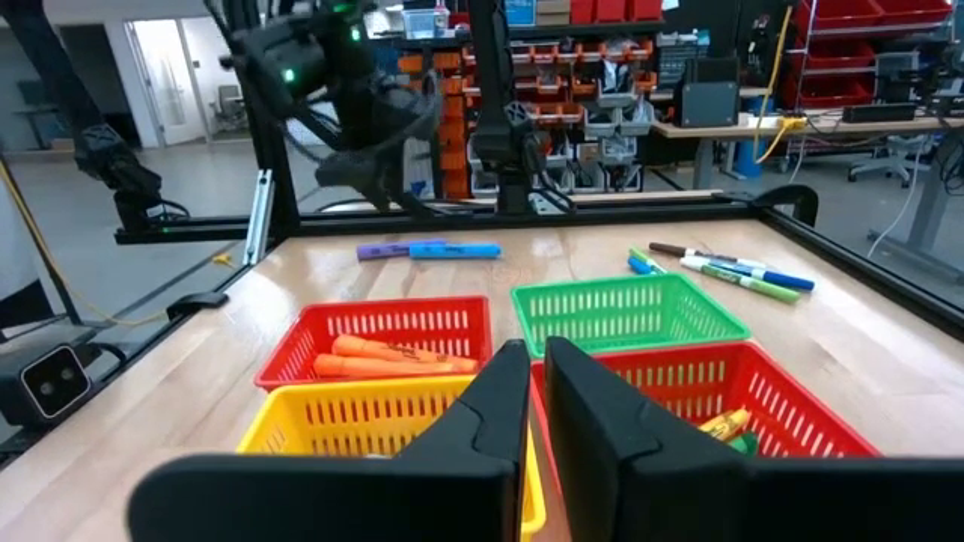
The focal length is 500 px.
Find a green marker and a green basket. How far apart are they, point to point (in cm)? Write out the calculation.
Green marker: pixel (777, 292), depth: about 49.0 cm
Green basket: pixel (627, 313), depth: about 43.0 cm
Offset across the image: about 17.0 cm
Depth offset = 49.0 - 43.0 = 6.0 cm
Straight-line distance = sqrt(offset across the image^2 + depth offset^2) = sqrt(17.0^2 + 6.0^2) = 18.0 cm
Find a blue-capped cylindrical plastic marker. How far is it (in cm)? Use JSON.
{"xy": [479, 250], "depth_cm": 64.4}
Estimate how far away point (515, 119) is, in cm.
67.9
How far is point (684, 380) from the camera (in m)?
0.322
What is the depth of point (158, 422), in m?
0.364
